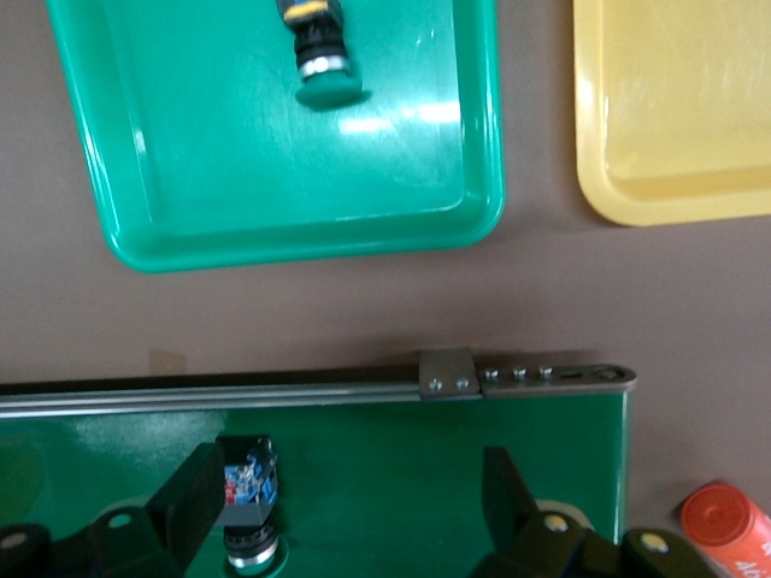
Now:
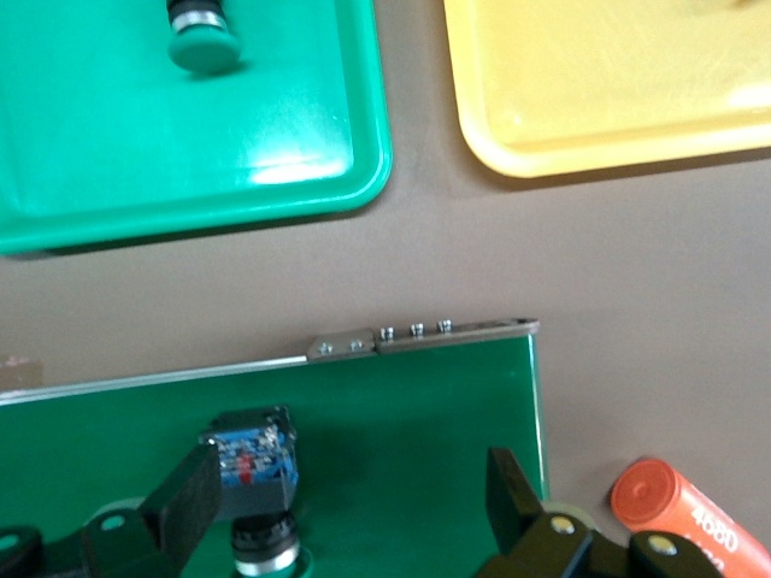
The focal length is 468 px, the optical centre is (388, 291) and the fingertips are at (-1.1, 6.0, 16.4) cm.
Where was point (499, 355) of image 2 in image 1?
[593, 409]
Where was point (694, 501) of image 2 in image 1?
[767, 534]
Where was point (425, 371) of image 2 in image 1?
[525, 416]
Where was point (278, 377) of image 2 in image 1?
[395, 409]
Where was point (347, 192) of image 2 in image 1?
[459, 231]
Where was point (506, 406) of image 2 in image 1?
[594, 452]
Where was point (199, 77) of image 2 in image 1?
[321, 108]
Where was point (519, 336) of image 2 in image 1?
[615, 393]
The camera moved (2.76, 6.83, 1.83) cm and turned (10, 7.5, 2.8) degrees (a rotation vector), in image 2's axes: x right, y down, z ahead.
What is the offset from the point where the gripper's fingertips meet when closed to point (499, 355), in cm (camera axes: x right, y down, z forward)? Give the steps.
Same point in image 1: (593, 409)
Lens distortion: small
Without the rotation = (593, 409) rotated by (-10, -7.5, -2.8) degrees = (540, 483)
Disparity in y = 483 − 355 = 128 px
Pixels from centre = 483 − 291 = 192 px
Depth = (focal length × move down − pixels from centre × move ahead) / disparity = (468 × 6.83 − 192 × 1.83) / 128 = (3196.44 − 351.36) / 128 = 2845.08 / 128 = 22.2 cm
Right of the camera = (x − centre x) × depth / focal length = (499 − 388) × 22.2 / 468 = 5.3 cm
Down from the camera = (y − centre y) × depth / focal length = (355 − 291) × 22.2 / 468 = 3.0 cm
Offset = (right, down, depth) − fingertips = (5.3, 3.0, 22.2) − (-1.1, 6.0, 16.4) = (6.4, -3.0, 5.8) cm
Would closing now pinch that exact spot? no
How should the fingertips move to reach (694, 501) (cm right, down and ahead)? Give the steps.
Same point in image 1: (767, 534)
Lens distortion: small
Without the rotation = (767, 534) rotated by (-10, -7.5, -2.8) degrees = (720, 599)
Disparity in y = 599 − 501 = 98 px
Pixels from centre = 599 − 291 = 308 px
Depth = (focal length × move down − pixels from centre × move ahead) / disparity = (468 × 6.83 − 308 × 1.83) / 98 = (3196.44 − 563.64) / 98 = 2632.8 / 98 = 26.9 cm
Right of the camera ≈ 17.8 cm
Down from the camera ≈ 12.3 cm
Offset = (right, down, depth) − fingertips = (17.8, 12.3, 26.9) − (-1.1, 6.0, 16.4) = (18.9, 6.3, 10.5) cm
Would closing now pinch that exact spot? no
